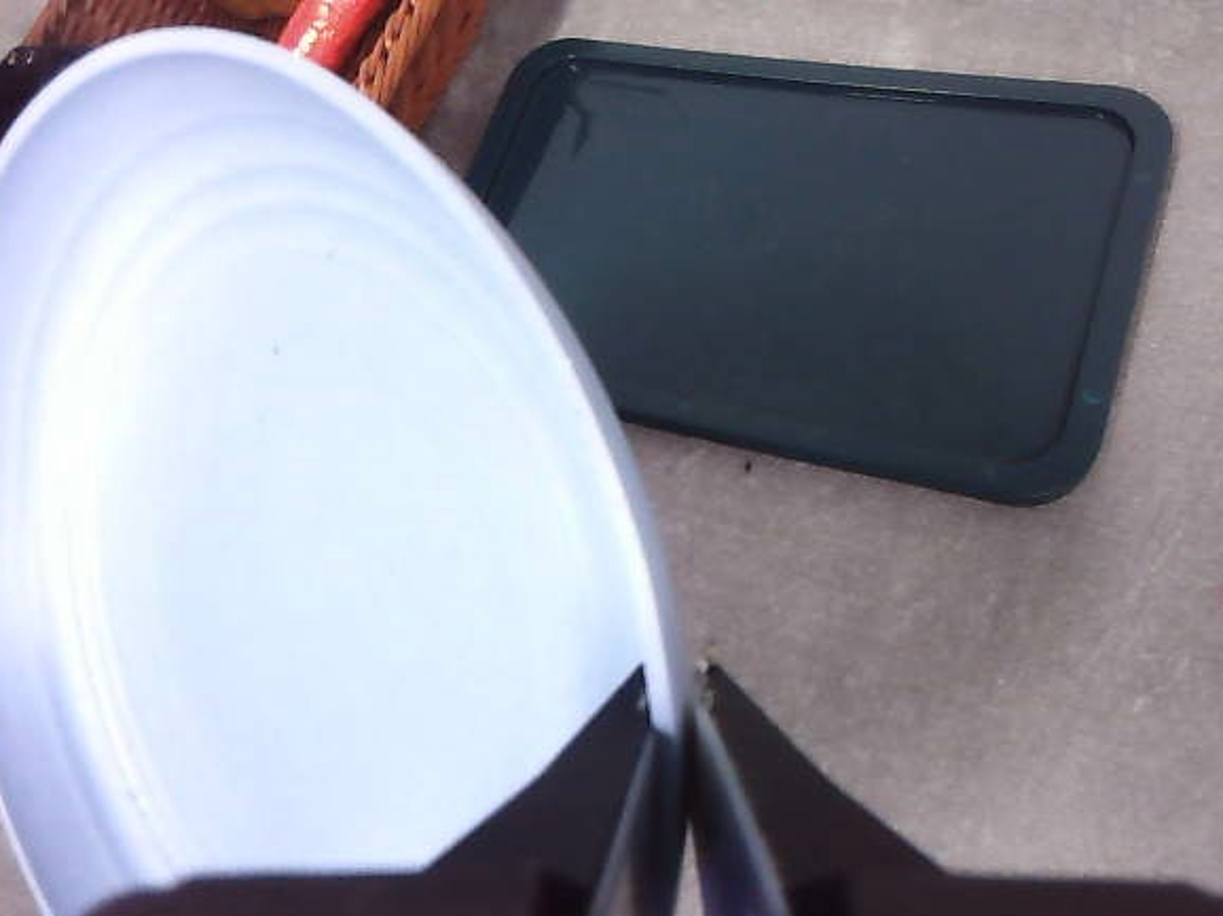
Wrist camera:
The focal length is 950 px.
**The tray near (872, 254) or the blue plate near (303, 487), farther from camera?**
The tray.

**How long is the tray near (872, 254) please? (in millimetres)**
277 millimetres.

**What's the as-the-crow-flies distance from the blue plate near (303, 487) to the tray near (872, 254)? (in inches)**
9.8 inches.

